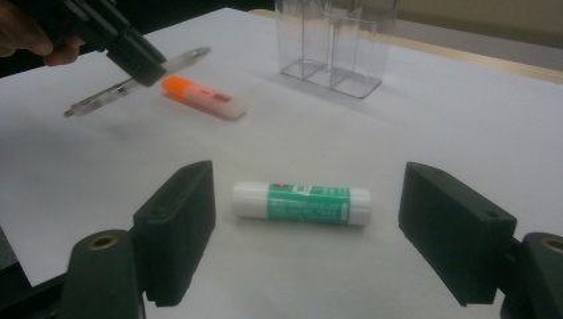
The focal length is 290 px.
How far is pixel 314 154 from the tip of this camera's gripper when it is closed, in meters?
0.157

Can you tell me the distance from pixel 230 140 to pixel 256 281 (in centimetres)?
14.7

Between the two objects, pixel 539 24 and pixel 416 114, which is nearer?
pixel 416 114

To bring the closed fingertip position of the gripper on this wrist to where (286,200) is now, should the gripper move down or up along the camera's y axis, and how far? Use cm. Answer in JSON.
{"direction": "down", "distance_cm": 2.1}

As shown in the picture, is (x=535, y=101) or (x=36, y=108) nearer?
(x=535, y=101)

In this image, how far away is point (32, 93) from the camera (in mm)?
374

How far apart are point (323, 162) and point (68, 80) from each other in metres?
0.378

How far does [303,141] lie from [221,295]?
0.158 metres

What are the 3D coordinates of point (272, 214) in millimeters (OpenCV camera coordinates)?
(-6, 39, 203)

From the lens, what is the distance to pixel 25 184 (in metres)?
0.252

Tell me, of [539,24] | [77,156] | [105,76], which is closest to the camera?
[77,156]

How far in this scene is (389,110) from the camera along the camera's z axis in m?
0.316

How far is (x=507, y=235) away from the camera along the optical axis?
0.066 m

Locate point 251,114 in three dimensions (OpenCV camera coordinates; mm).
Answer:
(-32, -49, 319)

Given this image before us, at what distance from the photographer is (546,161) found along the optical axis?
0.251 meters

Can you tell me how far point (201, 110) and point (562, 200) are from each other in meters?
0.336

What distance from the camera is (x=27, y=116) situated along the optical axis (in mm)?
334

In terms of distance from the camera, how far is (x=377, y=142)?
27.7 centimetres

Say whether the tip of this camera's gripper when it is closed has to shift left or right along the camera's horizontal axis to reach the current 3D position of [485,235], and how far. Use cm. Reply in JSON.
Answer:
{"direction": "right", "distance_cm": 3.9}

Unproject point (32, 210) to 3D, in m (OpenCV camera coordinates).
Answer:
(-0.199, 0.041, 0.229)

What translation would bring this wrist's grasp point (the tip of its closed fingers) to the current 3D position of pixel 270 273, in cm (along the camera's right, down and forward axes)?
(-1.6, 6.6, 7.1)

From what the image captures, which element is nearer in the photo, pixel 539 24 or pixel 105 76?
pixel 105 76

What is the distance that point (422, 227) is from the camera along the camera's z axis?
0.291 feet

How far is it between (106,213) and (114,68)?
0.283 m

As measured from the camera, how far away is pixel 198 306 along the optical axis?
0.170 metres

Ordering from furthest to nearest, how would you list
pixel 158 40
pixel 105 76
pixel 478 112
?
1. pixel 158 40
2. pixel 105 76
3. pixel 478 112

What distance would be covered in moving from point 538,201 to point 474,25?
1.550 meters
